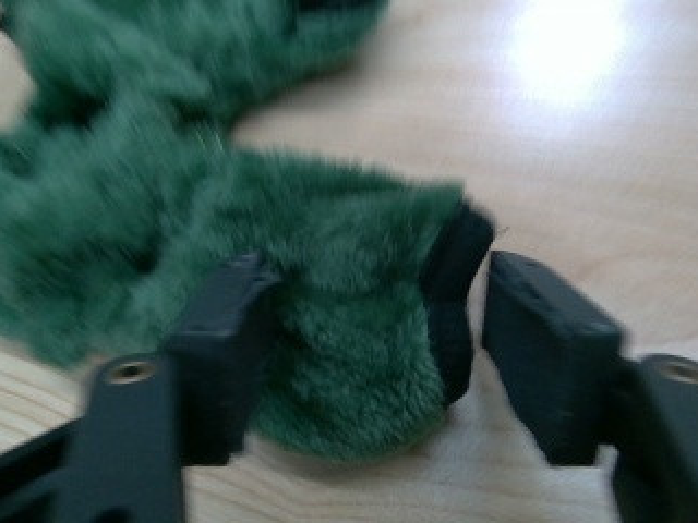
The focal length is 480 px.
- distance camera the black-edged cuff located at (356,327)
Give it in m. Reply in plain English.
- Approximately 0.091 metres.
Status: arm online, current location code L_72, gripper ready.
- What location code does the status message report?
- The status message reports location code L_72.
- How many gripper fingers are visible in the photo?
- Two gripper fingers are visible.
- I want to know how far the spot at pixel (129,79) is from the camera. Give it in m. Reply in plain English.
- The depth is 0.138 metres.
- Which has the larger depth value, the spot at pixel (330,343) or the spot at pixel (38,90)? Reply in plain English.
- Looks like the spot at pixel (38,90).
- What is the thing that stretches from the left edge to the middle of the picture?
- A fuzzy green fabric item
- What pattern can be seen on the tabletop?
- The tabletop has a light wood-grain pattern.
- Tell me the distance from the viewpoint to the spot at pixel (393,214). Give it in m. Reply in plain English.
- The spot at pixel (393,214) sits about 0.094 metres away.
